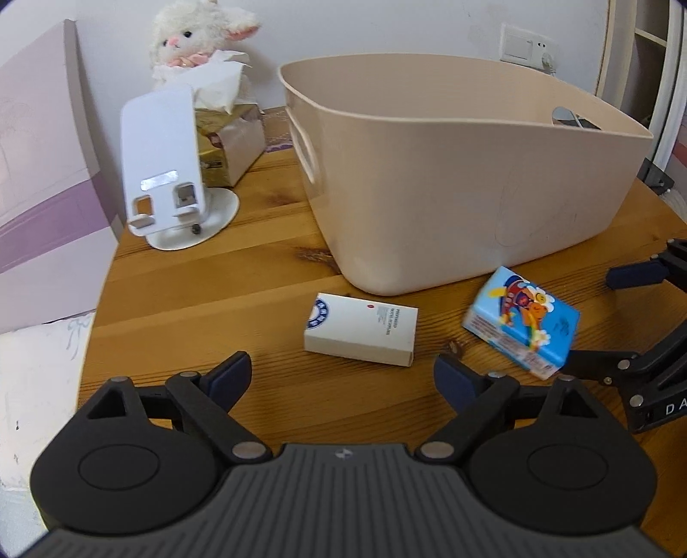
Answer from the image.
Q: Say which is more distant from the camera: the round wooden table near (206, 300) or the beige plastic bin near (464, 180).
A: round wooden table
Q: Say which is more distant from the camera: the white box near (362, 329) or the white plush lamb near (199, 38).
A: white plush lamb
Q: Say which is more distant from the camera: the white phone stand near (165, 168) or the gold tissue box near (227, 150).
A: gold tissue box
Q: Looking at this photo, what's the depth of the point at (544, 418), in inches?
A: 2.5
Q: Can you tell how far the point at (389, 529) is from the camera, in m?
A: 0.039
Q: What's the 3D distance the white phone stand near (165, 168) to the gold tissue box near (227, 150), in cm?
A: 9.2
